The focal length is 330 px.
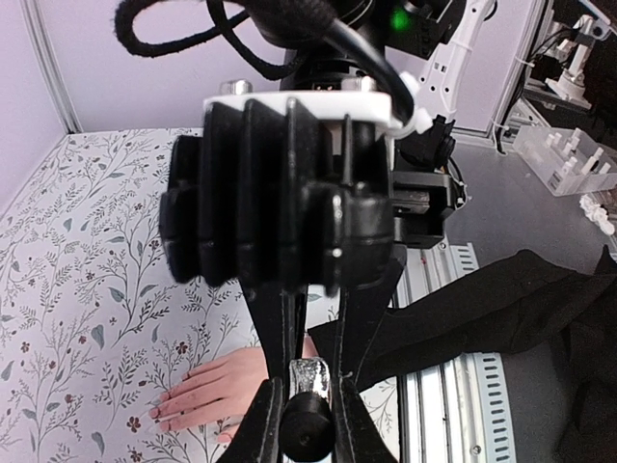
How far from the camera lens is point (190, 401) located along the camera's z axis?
0.272m

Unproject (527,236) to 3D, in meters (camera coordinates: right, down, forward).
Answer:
(0.369, 0.017, 0.460)

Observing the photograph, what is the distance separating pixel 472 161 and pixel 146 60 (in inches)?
27.07

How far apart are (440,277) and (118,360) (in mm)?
414

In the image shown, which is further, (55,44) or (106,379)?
(55,44)

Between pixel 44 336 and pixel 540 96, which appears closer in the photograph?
pixel 44 336

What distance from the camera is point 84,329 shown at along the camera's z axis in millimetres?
335

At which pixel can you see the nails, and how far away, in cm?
[156, 412], 26.0 cm

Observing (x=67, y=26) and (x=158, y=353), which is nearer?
(x=158, y=353)

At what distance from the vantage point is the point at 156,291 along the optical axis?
1.247 ft

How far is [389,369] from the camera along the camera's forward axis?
12.01 inches

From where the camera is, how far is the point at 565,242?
17.86 inches

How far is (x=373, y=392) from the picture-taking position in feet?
1.019

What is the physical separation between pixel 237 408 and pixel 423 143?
0.379 m

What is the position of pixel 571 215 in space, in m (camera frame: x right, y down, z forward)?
(0.520, -0.022, 0.499)

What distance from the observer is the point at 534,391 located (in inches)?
11.64

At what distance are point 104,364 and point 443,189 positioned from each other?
38.8 cm

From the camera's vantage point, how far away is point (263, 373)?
29.0 cm
